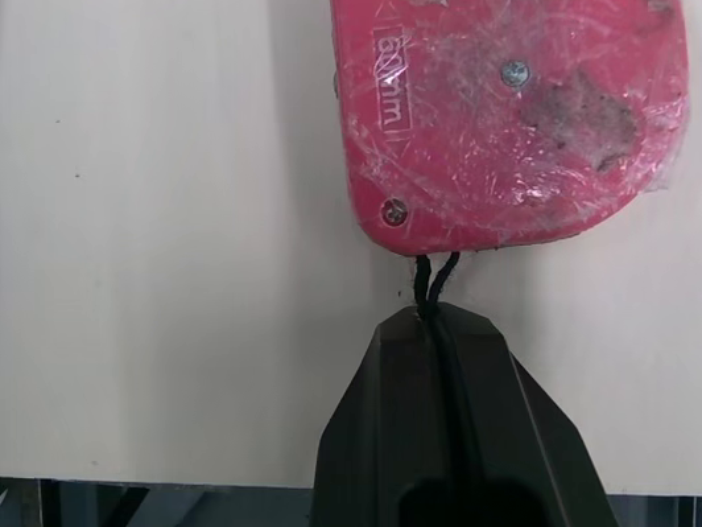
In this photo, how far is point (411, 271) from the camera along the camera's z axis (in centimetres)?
10.7

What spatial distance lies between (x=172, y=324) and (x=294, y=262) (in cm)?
3.1

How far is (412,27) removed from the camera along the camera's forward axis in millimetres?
82

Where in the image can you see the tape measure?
(504, 85)

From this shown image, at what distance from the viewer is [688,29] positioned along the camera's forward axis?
98 millimetres

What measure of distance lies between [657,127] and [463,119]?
31 millimetres

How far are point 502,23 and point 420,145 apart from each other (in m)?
0.02

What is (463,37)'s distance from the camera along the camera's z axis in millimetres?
82

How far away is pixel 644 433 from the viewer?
0.332ft

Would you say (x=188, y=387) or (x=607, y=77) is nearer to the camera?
(x=607, y=77)

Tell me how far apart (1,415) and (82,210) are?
2.05 inches

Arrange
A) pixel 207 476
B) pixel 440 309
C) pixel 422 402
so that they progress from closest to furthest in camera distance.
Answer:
pixel 422 402, pixel 440 309, pixel 207 476

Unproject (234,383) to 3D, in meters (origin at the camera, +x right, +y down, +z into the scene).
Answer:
(-0.026, 0.027, 0.114)

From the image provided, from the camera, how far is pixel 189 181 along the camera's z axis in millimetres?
116

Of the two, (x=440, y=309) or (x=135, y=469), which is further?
(x=135, y=469)

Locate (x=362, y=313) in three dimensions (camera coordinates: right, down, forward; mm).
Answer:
(2, 11, 109)

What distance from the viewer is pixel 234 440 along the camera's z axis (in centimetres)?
11.4

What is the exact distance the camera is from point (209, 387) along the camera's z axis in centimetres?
11.5
